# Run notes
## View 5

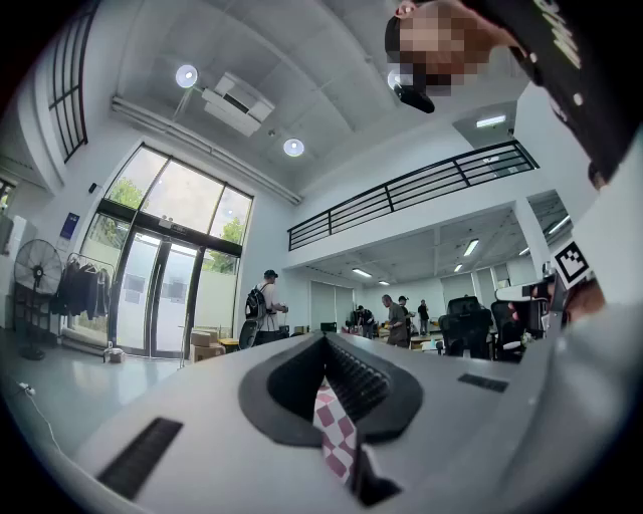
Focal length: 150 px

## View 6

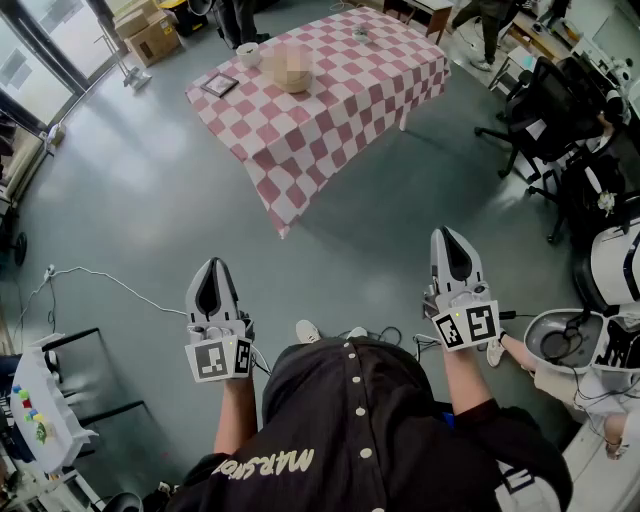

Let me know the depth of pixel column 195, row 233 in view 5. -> roughly 2.83 m
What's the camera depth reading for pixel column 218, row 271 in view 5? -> roughly 3.18 m
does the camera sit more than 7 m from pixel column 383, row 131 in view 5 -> no
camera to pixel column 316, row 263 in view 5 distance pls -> roughly 4.75 m
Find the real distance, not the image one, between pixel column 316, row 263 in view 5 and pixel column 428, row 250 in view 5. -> roughly 3.27 m
